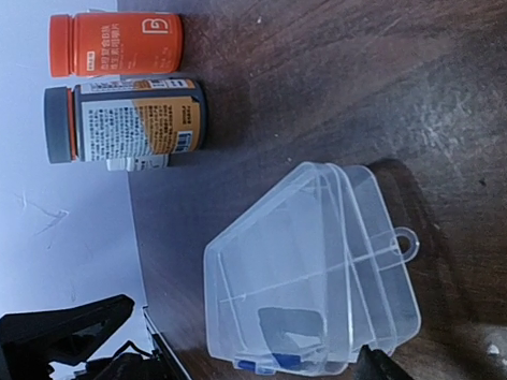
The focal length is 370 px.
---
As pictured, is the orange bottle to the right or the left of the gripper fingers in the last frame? left
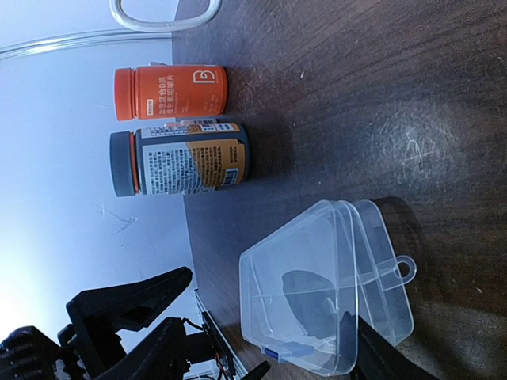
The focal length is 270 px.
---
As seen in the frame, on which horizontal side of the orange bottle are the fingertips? right
